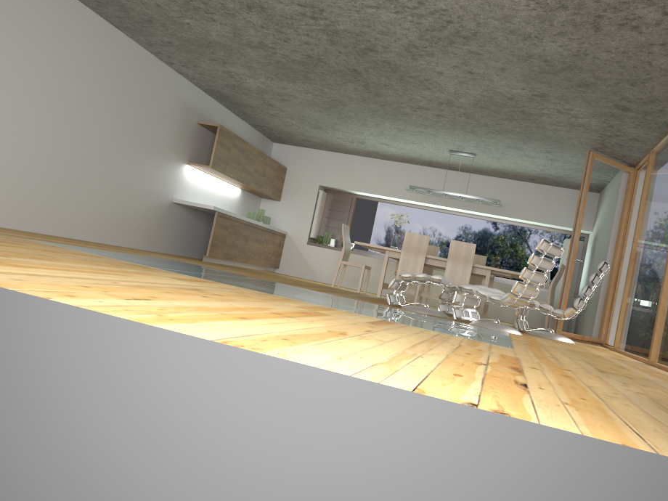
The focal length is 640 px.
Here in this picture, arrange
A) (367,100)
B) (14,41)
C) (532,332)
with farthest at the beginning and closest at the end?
(367,100) > (532,332) > (14,41)

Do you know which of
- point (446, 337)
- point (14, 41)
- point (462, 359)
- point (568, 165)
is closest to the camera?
point (462, 359)

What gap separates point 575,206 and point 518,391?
9.77 m

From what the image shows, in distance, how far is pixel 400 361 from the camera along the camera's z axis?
2.06 meters

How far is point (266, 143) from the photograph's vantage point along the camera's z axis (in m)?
12.1

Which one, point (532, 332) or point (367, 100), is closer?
point (532, 332)

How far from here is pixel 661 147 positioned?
731 centimetres

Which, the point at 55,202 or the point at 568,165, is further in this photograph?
the point at 568,165

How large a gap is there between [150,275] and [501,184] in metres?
8.67

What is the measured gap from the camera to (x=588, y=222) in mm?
8311

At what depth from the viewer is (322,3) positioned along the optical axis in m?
5.43

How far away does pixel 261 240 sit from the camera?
11070 millimetres

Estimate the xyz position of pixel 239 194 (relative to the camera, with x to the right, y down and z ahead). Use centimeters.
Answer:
(-168, -98, 1136)

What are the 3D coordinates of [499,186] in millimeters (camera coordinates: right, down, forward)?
(2896, -1115, 11309)

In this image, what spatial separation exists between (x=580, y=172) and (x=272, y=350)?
8.95 m

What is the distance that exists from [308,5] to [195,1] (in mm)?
1177

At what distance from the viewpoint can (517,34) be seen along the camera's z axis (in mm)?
5268

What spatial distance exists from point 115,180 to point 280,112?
9.69 feet

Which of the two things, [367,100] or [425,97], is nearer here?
[425,97]

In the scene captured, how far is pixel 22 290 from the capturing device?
72.9 inches

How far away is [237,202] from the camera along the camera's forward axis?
37.2 feet

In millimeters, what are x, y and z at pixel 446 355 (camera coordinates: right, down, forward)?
(453, 424, 2616)

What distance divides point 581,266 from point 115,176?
19.6ft
